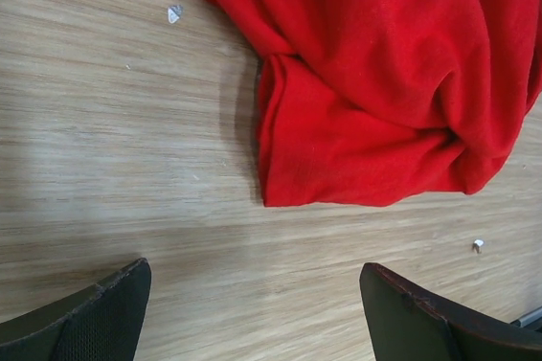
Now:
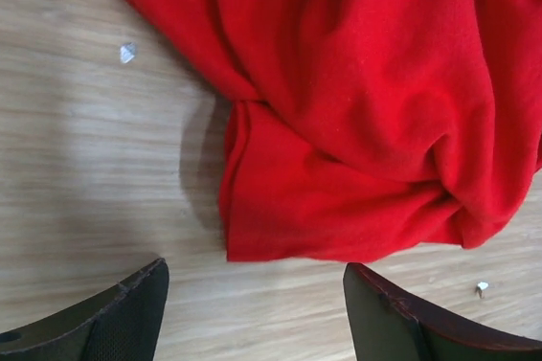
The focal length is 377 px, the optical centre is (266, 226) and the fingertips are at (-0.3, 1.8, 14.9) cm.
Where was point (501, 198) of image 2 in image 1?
[498, 136]
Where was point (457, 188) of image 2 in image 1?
[461, 126]
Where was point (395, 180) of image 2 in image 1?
[407, 125]
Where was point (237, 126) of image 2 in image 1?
[274, 76]
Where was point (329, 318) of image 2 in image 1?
[350, 268]
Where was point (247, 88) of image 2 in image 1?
[280, 41]
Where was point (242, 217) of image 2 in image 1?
[279, 164]
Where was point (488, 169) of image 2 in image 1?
[488, 106]
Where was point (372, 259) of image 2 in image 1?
[390, 202]
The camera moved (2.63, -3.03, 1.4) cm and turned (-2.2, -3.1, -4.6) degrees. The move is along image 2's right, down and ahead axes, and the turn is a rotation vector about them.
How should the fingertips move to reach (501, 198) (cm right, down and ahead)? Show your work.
In image 1: (498, 136)
Lens distortion: small
With the camera's turn undone = (498, 136) rotated by (2.2, 3.1, 4.6) degrees = (537, 138)
Parallax in y = 138 - 198 = -60 px
Pixels from centre = 138 - 226 = -88 px
Depth = (focal length * move down - pixels from centre * move ahead) / parallax = (377 * (-3.03) - (-88) * 1.4) / (-60) = (-1142.31 - (-123.2)) / (-60) = -1019.11 / (-60) = 17.0 cm
Right of the camera = (x - centre x) * depth / focal length = (501 - 266) * 17.0 / 377 = 10.6 cm
Down from the camera = (y - centre y) * depth / focal length = (198 - 226) * 17.0 / 377 = -1.3 cm
From the fingertips = (right, down, depth) - fingertips = (10.6, -1.3, 17.0) - (-0.3, 1.8, 14.9) = (10.9, -3.1, 2.1) cm
Between the fingers? no
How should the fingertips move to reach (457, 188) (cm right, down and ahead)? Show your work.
In image 1: (461, 126)
Lens distortion: small
With the camera's turn undone = (461, 126) rotated by (2.2, 3.1, 4.6) degrees = (498, 125)
Parallax in y = 125 - 188 = -63 px
Pixels from centre = 125 - 226 = -101 px
Depth = (focal length * move down - pixels from centre * move ahead) / parallax = (377 * (-3.03) - (-101) * 1.4) / (-63) = (-1142.31 - (-141.4)) / (-63) = -1000.91 / (-63) = 15.9 cm
Right of the camera = (x - centre x) * depth / focal length = (457 - 266) * 15.9 / 377 = 8.1 cm
Down from the camera = (y - centre y) * depth / focal length = (188 - 226) * 15.9 / 377 = -1.6 cm
From the fingertips = (right, down, depth) - fingertips = (8.1, -1.6, 15.9) - (-0.3, 1.8, 14.9) = (8.4, -3.4, 1.0) cm
Between the fingers? no
